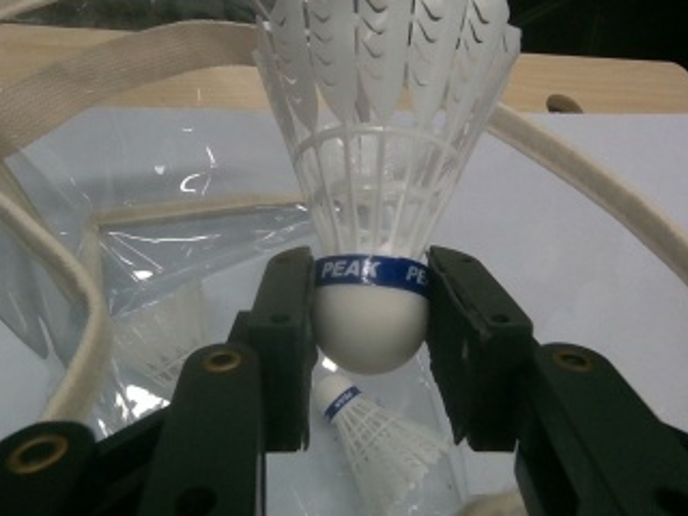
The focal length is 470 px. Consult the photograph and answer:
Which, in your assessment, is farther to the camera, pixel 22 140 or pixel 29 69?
pixel 29 69

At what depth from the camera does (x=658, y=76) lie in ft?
2.012

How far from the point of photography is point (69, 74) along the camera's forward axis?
0.700 feet

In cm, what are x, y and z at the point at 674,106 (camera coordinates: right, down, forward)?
(40.9, -18.9, 59.2)

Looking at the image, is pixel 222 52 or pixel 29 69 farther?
pixel 29 69

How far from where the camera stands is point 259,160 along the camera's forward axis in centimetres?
34.6

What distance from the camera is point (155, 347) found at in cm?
27.3

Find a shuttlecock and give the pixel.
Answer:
(385, 162)

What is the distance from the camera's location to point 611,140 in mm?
491

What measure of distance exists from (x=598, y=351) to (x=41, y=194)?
0.392 metres

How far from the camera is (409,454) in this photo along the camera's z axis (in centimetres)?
24.3

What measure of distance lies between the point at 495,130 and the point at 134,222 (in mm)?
231

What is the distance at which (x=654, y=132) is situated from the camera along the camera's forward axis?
0.519 meters

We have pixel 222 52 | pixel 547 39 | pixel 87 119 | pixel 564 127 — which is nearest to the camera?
pixel 222 52

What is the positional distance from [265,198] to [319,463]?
178mm

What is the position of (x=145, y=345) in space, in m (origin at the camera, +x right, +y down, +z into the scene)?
(-0.119, 0.052, 0.271)

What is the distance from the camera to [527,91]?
1.697 ft

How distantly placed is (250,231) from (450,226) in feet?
0.526
